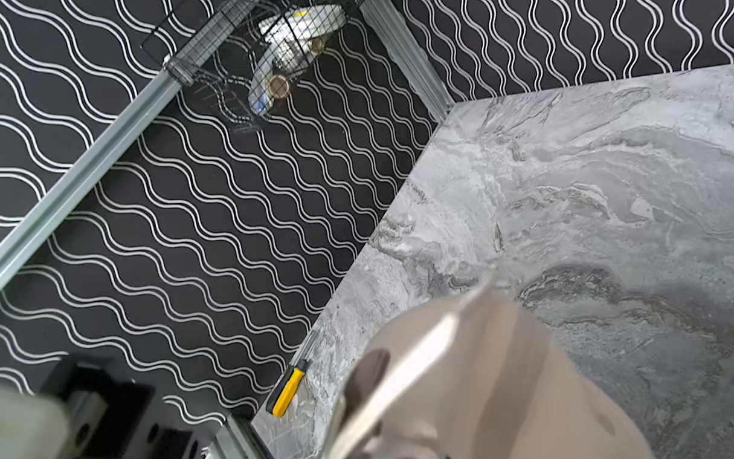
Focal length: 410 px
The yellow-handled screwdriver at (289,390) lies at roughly 687 millimetres from the camera.
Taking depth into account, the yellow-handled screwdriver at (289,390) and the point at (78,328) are 305 millimetres apart.
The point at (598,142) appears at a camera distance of 554 millimetres.
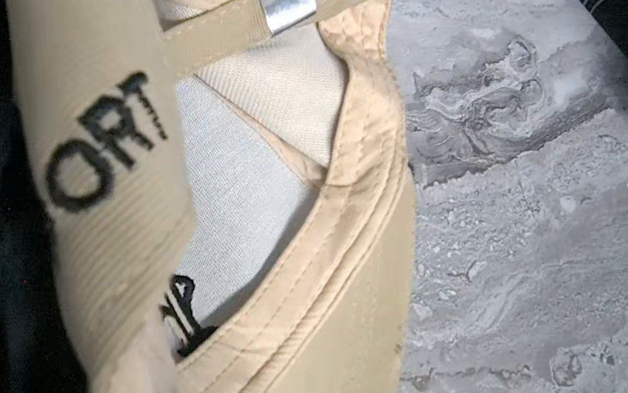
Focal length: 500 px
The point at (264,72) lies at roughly 204 millimetres from the camera.
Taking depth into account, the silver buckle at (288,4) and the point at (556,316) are 221 millimetres apart.
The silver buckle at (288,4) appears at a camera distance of 196 millimetres.
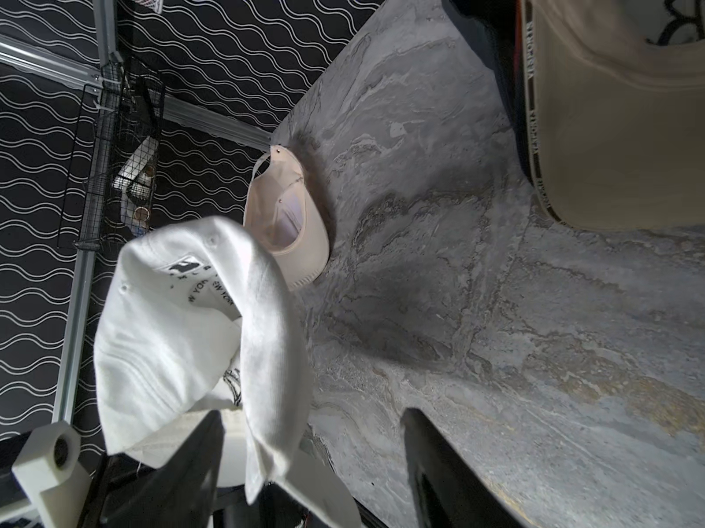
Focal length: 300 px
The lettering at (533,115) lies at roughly 165 millimetres from the camera.
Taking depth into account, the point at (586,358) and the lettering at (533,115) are 187 millimetres apart.
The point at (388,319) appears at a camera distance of 416 millimetres.
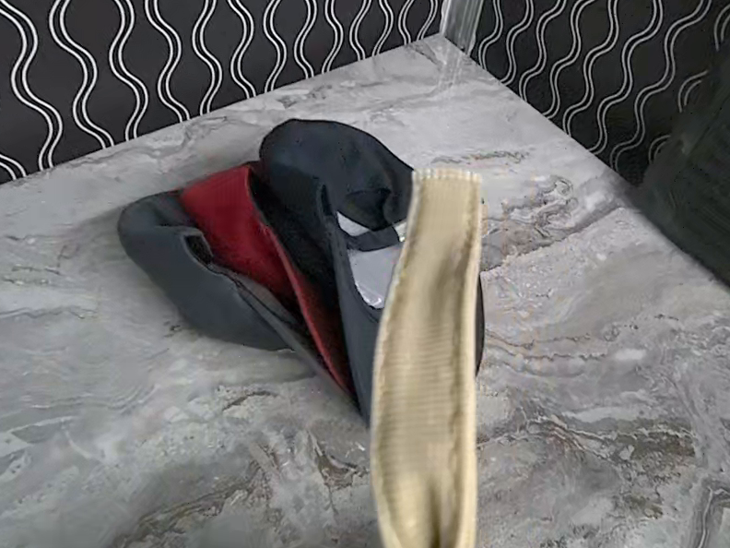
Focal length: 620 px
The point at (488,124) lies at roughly 732 millimetres from the camera.
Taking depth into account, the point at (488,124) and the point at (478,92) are 60 millimetres apart.
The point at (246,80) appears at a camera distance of 705 millimetres.
